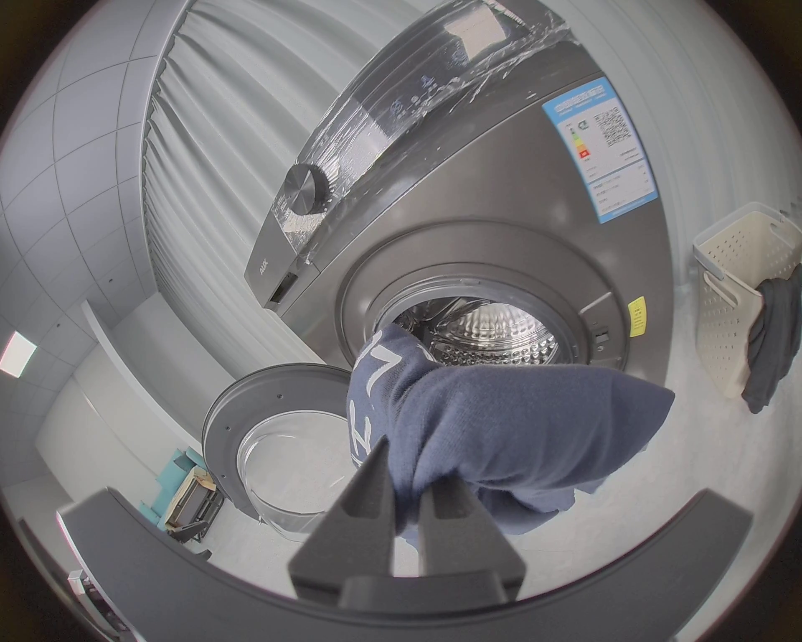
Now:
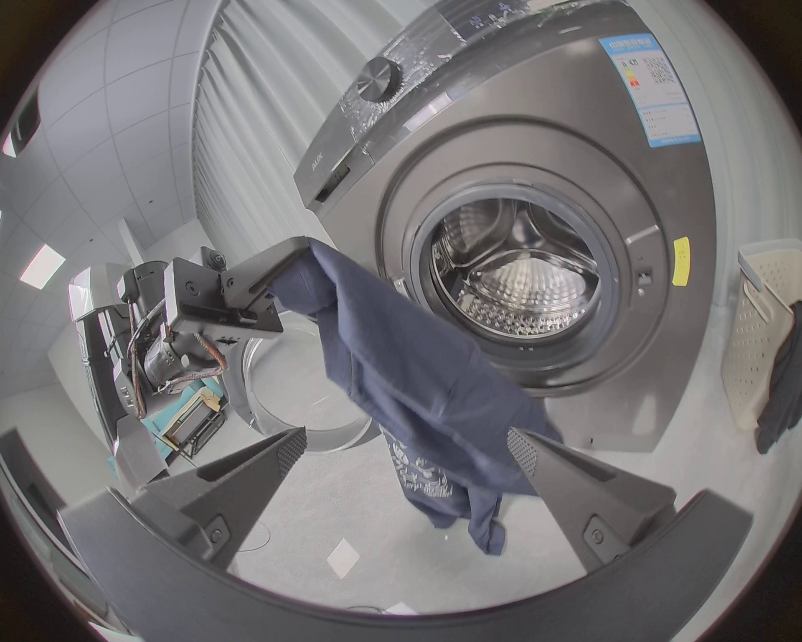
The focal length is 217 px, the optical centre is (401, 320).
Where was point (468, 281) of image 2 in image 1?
[435, 332]
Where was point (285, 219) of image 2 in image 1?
[246, 289]
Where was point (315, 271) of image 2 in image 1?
moved
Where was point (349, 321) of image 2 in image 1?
moved
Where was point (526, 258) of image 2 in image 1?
[486, 305]
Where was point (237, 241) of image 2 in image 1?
[203, 314]
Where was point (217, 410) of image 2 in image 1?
[213, 489]
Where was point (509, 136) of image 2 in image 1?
[449, 237]
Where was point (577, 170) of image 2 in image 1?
[523, 260]
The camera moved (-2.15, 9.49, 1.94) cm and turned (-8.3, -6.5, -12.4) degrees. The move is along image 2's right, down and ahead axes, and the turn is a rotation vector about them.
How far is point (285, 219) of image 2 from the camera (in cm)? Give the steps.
In image 1: (246, 289)
Lens distortion: too large to triangulate
Depth ≈ 131.9 cm
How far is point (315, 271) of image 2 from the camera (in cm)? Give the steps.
In image 1: it moved, so can't triangulate
Depth ≈ 14.0 cm
